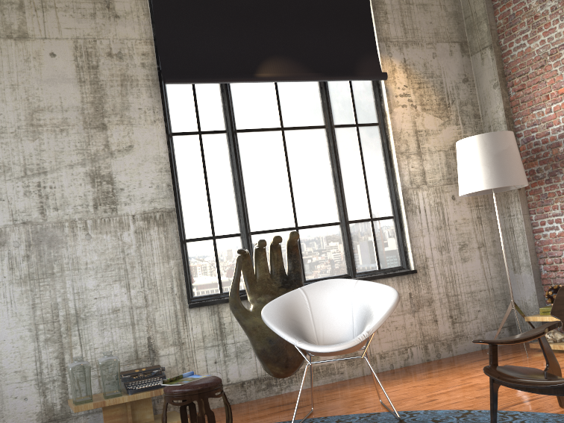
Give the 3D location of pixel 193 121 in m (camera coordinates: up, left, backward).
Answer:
(0.88, 0.86, -6.46)

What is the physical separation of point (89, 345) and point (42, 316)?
469 mm

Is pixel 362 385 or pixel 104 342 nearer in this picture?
pixel 104 342

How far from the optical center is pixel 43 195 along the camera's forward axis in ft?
18.7

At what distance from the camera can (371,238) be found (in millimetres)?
7067

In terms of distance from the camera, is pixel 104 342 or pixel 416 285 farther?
pixel 416 285

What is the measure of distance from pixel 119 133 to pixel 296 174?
6.04 feet

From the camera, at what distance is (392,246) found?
7.15 meters

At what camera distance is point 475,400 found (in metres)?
4.91

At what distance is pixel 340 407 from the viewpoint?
17.5 feet

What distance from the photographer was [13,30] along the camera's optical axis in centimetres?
581

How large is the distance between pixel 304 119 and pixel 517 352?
3.25 meters

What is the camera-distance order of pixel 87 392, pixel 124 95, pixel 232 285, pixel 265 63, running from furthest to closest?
pixel 265 63
pixel 124 95
pixel 232 285
pixel 87 392

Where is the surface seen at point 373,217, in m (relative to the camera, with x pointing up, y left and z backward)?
(-0.06, -0.98, -7.11)

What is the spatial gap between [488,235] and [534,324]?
1094 mm

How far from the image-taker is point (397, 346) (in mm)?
6874

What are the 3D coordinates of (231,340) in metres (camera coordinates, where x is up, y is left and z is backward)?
(-1.21, 0.47, -6.18)

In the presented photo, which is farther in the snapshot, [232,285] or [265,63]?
[265,63]

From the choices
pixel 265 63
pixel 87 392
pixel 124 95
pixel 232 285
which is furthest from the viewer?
pixel 265 63

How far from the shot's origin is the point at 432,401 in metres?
5.08

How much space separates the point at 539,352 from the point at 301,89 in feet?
11.8

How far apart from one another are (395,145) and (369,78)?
2.54ft

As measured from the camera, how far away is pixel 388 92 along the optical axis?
729 cm
